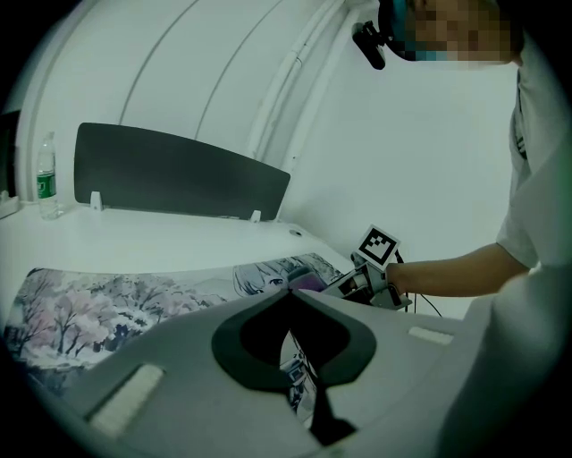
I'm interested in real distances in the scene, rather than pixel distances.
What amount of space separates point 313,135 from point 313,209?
0.442 m

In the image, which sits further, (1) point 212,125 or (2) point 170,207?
(1) point 212,125

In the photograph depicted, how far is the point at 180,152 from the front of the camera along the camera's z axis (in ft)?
1.011

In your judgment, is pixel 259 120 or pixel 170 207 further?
pixel 259 120

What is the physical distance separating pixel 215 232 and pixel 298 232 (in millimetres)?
412

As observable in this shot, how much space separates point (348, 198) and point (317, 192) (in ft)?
0.554

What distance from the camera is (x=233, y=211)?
517 millimetres

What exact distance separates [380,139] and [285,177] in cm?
47.8

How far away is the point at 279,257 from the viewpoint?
408mm

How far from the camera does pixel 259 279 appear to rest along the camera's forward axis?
0.290 meters

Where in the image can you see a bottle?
(43, 178)

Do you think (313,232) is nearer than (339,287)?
No

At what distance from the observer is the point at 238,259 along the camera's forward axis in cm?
32.4

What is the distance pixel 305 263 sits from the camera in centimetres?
42.9

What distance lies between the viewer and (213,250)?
1.035 feet

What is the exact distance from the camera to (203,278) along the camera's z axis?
9.01 inches

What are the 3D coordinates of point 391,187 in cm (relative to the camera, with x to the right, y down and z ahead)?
(43.8, -16.2, 47.9)

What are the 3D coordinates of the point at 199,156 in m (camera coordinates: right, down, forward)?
(-0.274, -0.214, 0.349)
